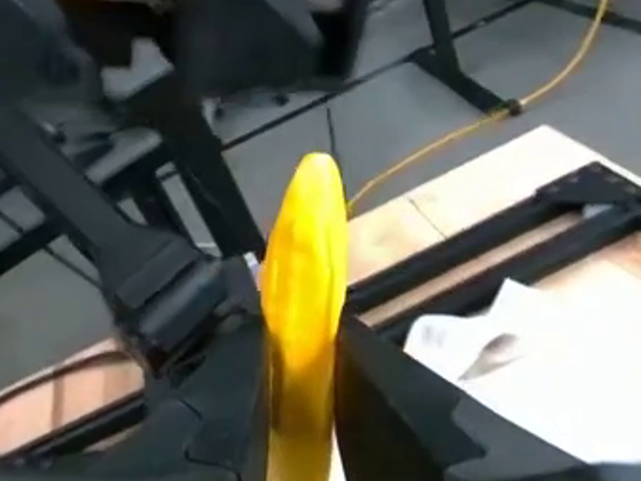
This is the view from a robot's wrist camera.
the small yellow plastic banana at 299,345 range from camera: 0.10m
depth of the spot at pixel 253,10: 0.11m
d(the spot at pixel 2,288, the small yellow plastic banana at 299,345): 2.81m
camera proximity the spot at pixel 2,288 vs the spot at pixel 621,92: the spot at pixel 621,92
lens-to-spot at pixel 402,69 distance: 2.83m
